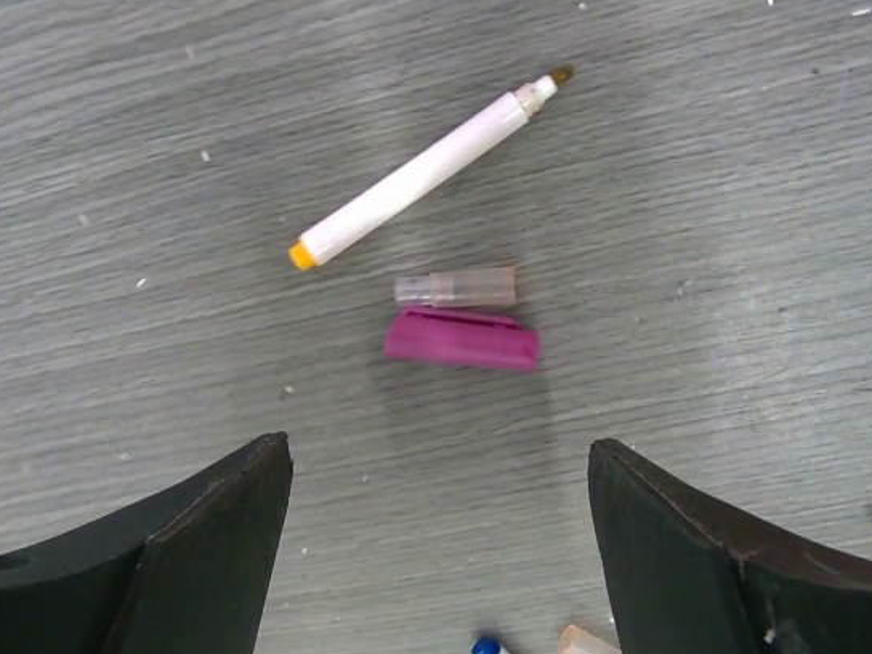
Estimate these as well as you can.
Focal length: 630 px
### How far should the hand move laterally to line up with the purple cap at [435, 335]?
Roughly 0.1cm to the left.

### How far should the hand move laterally to line up with the blue cap at [484, 649]?
Roughly 1.4cm to the right.

### How far should the hand move laterally to line up with the white pen at [513, 108]?
Roughly 1.9cm to the right.

### How deep is the purple cap at [435, 335] relative to the fingertips, in the gripper's pointing direction?
Close to 3.6cm.

